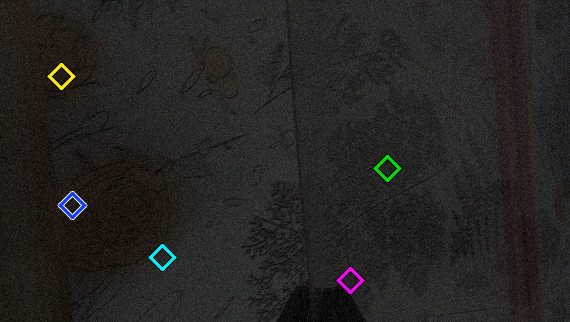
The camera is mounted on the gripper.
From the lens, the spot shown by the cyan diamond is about 10.9cm away.
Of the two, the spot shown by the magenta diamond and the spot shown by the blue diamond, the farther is the spot shown by the magenta diamond.
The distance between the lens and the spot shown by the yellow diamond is 9.5cm.
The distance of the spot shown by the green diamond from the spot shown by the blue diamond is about 13.3cm.
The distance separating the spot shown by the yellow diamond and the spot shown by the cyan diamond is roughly 5.1cm.
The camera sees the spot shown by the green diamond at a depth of 18.5cm.
